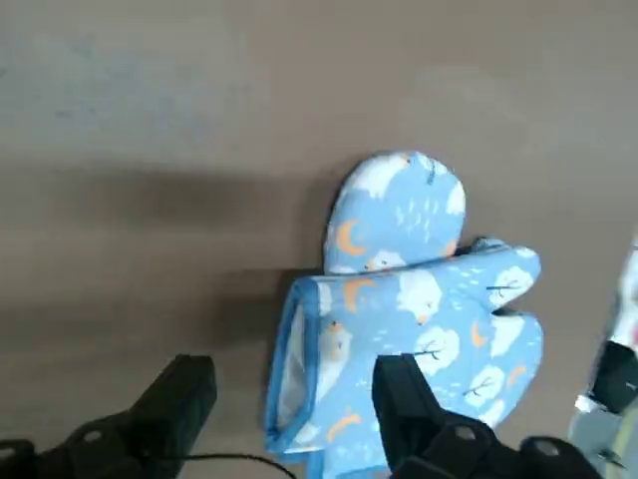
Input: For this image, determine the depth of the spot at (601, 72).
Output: The spot at (601, 72) sits about 32.7 centimeters away.
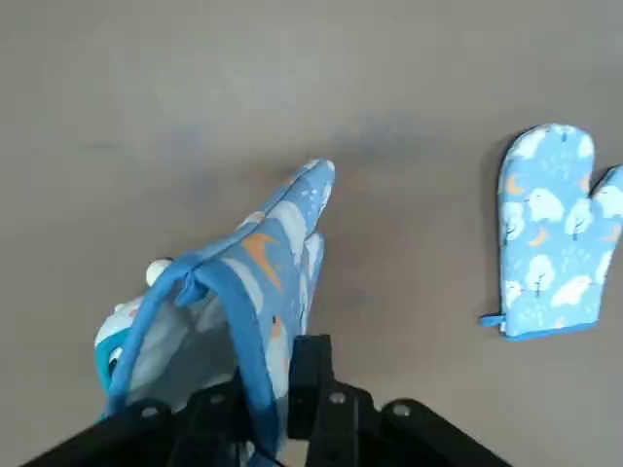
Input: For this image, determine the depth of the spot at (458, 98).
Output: The spot at (458, 98) sits about 39.8 centimeters away.
